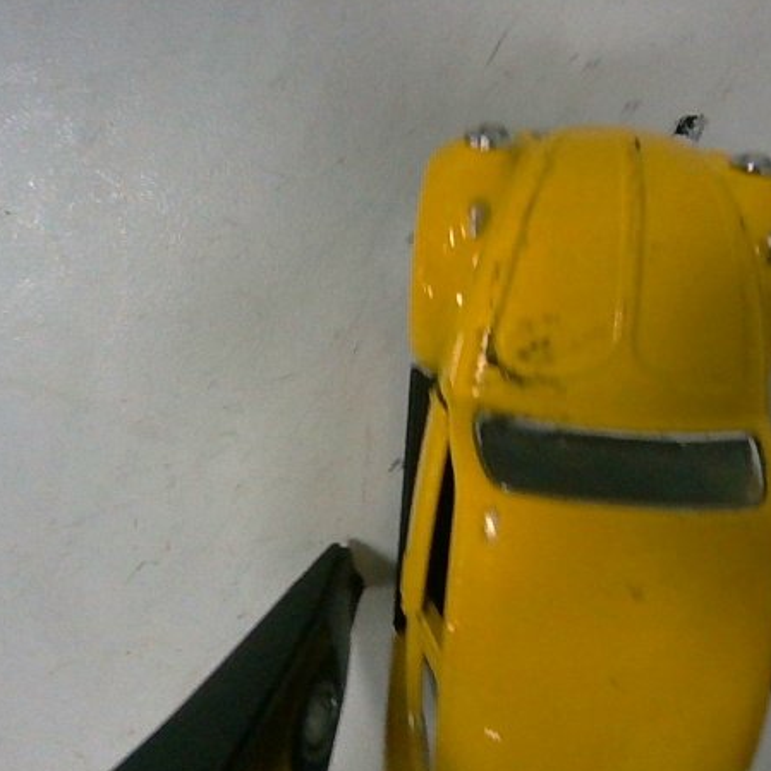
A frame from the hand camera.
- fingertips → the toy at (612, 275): 0.05 m
